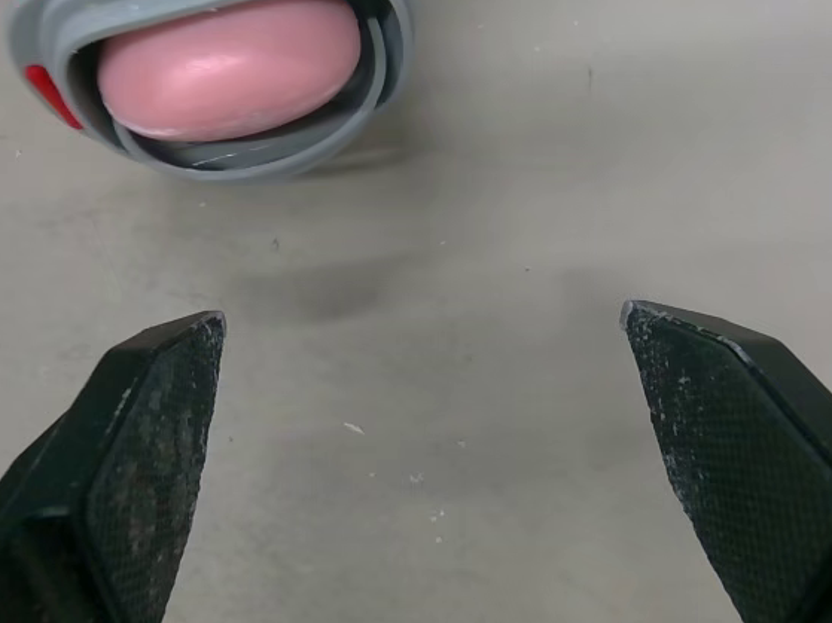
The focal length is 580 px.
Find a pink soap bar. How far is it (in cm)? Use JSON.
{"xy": [232, 72], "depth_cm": 9.2}
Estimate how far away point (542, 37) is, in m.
0.14
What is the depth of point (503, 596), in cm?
11.5
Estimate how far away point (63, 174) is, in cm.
13.6
